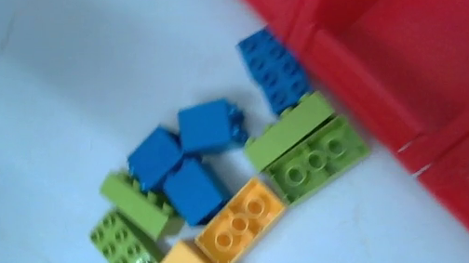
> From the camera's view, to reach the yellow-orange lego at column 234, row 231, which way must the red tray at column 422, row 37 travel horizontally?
left
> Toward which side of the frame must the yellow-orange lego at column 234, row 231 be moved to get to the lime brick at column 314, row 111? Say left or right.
right
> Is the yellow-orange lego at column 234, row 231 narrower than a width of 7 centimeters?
Yes
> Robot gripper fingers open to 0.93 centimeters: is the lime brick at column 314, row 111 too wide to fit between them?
Yes
